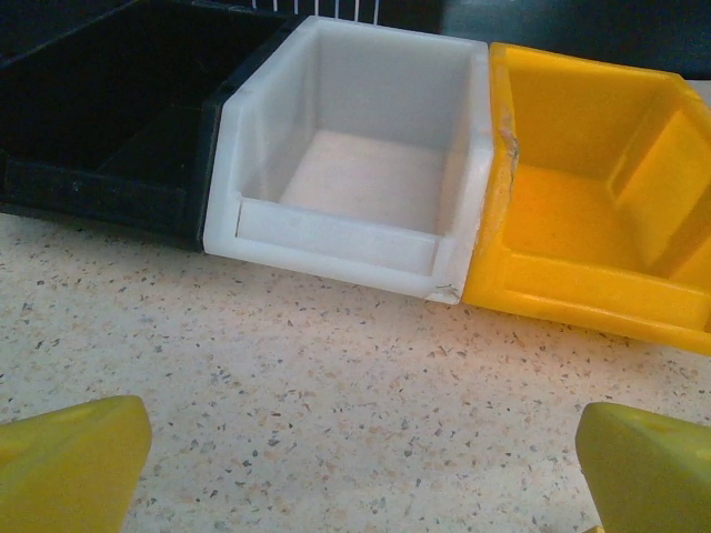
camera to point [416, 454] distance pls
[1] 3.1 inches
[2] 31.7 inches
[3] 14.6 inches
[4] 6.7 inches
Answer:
[4]
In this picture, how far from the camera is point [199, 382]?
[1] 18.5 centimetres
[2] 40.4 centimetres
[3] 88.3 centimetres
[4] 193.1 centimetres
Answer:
[1]
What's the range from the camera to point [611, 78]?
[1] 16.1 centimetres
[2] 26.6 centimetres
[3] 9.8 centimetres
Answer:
[2]
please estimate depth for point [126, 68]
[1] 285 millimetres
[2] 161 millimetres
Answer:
[1]
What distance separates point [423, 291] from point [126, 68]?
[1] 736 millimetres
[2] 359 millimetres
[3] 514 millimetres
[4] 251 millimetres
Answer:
[4]
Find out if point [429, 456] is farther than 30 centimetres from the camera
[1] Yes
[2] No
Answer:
[2]
